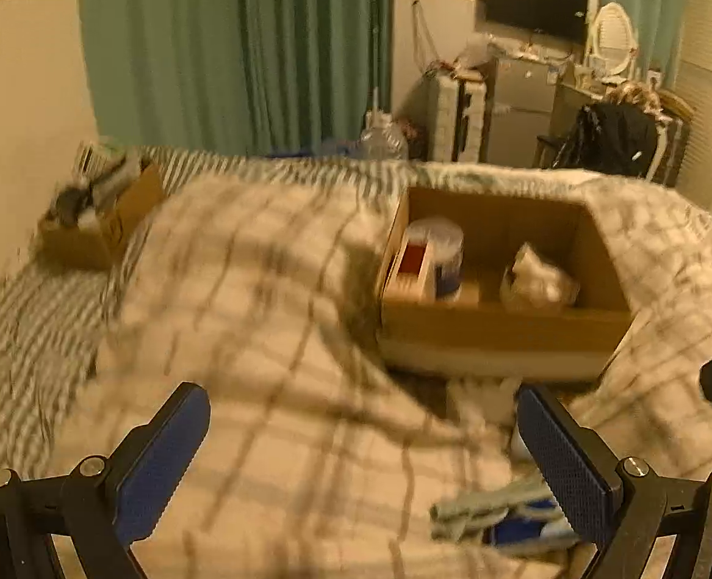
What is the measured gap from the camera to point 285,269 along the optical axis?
1.215ft

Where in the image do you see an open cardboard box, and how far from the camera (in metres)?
(499, 330), 0.273 metres

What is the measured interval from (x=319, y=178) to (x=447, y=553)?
0.546m

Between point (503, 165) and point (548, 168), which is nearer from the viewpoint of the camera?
point (548, 168)

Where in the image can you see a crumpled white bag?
[539, 278]

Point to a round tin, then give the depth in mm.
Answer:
[442,253], 355 mm

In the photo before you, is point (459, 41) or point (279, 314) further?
point (459, 41)

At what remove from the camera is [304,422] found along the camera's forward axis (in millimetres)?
239

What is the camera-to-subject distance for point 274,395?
248 mm

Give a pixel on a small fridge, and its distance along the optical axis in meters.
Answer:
[521, 113], 1.822 meters

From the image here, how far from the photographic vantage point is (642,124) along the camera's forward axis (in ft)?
3.642

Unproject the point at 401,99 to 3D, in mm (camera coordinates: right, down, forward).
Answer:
(290, -1213, 2183)

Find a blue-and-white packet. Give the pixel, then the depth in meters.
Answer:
(499, 519), 0.198 meters

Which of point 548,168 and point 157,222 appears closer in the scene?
point 157,222

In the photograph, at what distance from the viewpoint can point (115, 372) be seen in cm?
27.9

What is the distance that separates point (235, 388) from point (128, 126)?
42.60 inches

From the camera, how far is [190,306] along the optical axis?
32.9 cm

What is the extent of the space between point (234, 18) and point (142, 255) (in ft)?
6.789

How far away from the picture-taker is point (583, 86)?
1781 mm

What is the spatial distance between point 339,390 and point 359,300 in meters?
0.120

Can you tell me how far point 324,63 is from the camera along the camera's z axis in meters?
2.051

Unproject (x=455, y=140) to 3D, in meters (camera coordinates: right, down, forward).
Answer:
(0.554, -0.828, 1.934)
